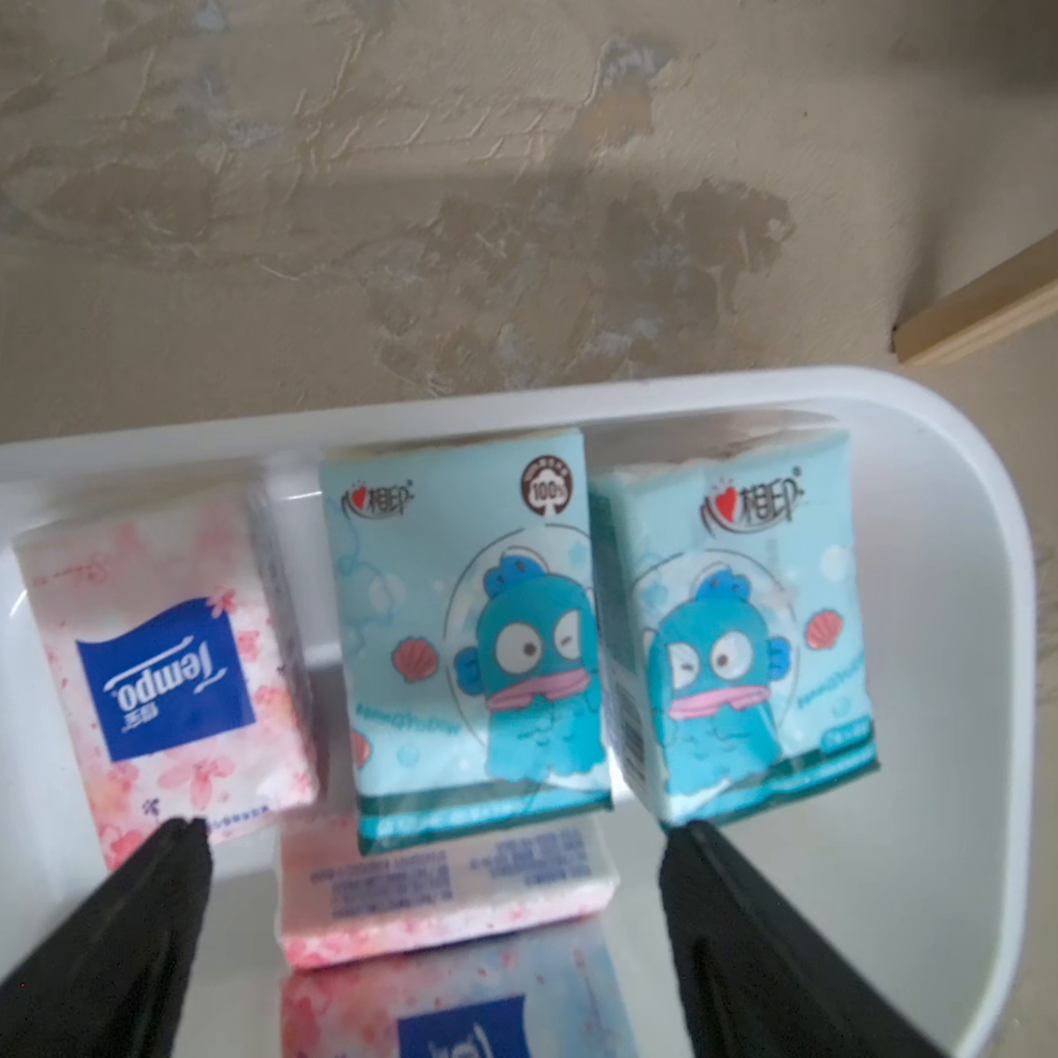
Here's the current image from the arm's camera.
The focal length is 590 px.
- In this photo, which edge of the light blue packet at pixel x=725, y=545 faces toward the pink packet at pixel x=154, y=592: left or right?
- left
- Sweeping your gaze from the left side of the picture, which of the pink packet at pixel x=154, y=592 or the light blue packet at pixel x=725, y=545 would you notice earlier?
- the pink packet
